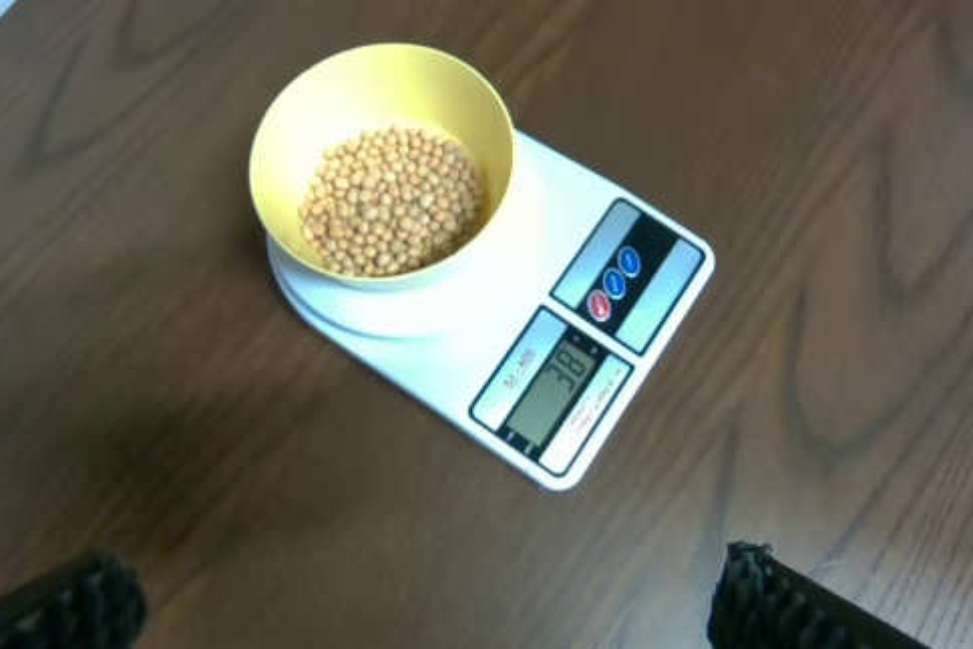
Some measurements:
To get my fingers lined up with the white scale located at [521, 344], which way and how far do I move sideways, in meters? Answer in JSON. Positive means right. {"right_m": 0.044}
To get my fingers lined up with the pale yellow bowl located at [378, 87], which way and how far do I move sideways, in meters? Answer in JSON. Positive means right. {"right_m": -0.026}
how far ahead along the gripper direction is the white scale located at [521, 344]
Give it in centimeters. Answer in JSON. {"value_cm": 22.0}
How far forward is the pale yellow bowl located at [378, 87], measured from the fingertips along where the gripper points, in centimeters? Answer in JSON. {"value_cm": 27.4}
